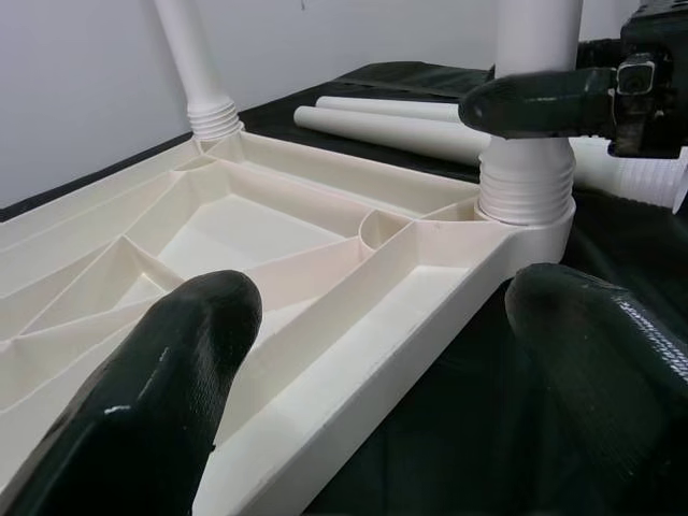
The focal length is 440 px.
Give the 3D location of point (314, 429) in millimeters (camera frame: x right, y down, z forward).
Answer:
(-12, 56, 142)

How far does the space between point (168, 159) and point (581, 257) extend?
12.08 inches

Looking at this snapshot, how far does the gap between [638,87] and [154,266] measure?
0.250m

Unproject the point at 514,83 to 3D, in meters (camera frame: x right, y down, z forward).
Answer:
(0.064, -0.069, 0.171)

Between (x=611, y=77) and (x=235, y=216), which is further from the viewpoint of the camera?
(x=235, y=216)

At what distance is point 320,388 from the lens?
17.2 centimetres

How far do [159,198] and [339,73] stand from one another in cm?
44.7

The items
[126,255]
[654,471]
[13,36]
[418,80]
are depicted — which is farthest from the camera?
[418,80]

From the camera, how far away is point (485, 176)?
0.689 feet

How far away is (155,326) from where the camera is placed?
2.78 inches

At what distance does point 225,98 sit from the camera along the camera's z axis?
379mm

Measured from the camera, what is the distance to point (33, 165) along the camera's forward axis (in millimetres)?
447

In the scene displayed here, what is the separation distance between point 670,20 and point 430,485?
0.174 m

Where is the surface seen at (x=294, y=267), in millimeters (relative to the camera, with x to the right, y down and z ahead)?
(-28, 4, 214)

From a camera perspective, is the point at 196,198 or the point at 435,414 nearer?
the point at 435,414

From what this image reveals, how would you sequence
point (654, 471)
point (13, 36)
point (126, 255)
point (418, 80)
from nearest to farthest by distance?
point (654, 471) < point (126, 255) < point (13, 36) < point (418, 80)

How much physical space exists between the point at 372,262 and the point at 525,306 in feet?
0.364

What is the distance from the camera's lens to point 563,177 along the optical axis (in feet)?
0.648

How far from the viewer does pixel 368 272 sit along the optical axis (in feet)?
0.654

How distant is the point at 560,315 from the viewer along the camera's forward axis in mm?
82

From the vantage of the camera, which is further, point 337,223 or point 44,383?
point 337,223

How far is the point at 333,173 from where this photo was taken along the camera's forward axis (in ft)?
1.022

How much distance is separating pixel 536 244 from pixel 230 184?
0.236 m
